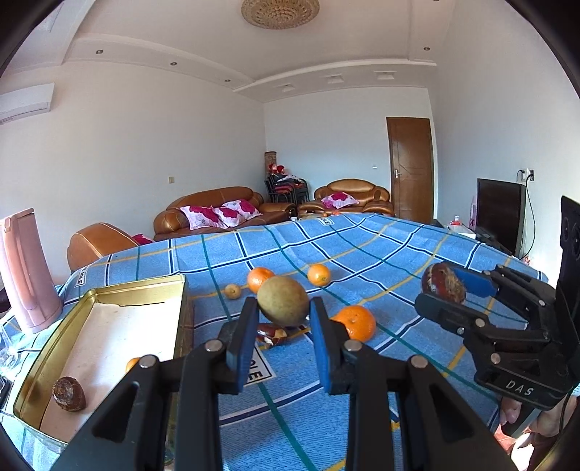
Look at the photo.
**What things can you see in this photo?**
I can see black grippers, orange and brown round fruits, a tray with a pale inside, a checked tablecloth, a pink container, brown sofas, cushions, a black screen and a wooden door.

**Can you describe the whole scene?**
The photo shows a living room with brown sofas, pink and white cushions and a brown wooden door at the back. In front is a table covered with a checked cloth, holding a tray and several round fruits. Black robot grippers reach in from the bottom and the right.

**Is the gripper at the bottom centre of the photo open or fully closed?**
It is partly open, with its two black fingers apart on either side of a roundish fruit.

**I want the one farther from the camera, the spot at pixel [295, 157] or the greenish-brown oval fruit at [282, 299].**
The spot at pixel [295, 157].

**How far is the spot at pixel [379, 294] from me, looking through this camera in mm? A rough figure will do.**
311 mm.

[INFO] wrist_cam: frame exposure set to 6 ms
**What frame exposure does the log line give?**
The log line gives a frame exposure of 6 ms.

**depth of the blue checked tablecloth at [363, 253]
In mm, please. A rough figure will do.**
452 mm.

